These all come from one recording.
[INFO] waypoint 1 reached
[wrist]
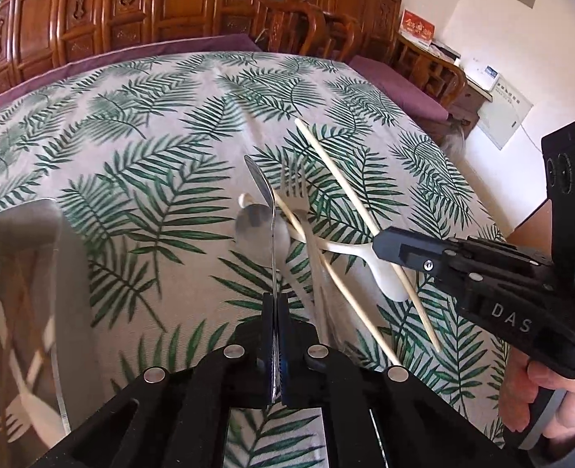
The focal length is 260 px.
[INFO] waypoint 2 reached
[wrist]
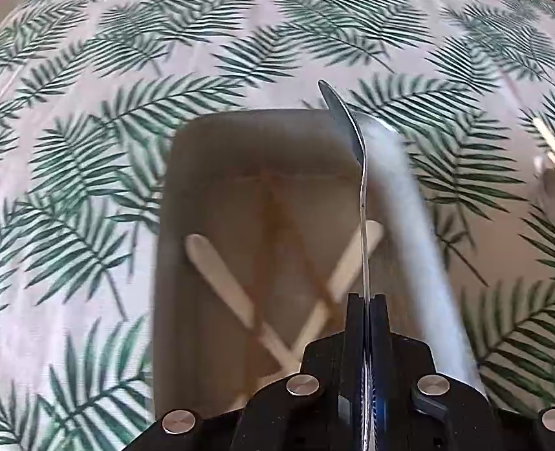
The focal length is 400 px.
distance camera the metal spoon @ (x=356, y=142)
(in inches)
It's about 8.5 inches away.
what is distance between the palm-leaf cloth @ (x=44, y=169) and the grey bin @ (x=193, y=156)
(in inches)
Roughly 5.4 inches in a straight line.
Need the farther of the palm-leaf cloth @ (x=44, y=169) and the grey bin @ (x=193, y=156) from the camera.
The palm-leaf cloth is farther.
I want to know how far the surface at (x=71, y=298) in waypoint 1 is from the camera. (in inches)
I'd estimate 4.3 inches.
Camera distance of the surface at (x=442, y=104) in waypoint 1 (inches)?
About 38.6 inches from the camera.
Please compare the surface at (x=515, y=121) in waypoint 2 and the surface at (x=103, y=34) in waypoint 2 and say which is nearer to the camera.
Should be the surface at (x=515, y=121) in waypoint 2.
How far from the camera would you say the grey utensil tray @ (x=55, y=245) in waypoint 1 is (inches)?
About 4.1 inches.
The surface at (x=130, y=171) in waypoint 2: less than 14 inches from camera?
yes
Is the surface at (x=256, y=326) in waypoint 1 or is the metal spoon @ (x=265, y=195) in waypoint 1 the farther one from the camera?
The metal spoon @ (x=265, y=195) in waypoint 1, I'd say.
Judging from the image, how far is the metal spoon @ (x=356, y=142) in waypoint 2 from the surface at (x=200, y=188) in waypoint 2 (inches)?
Close to 3.7 inches.
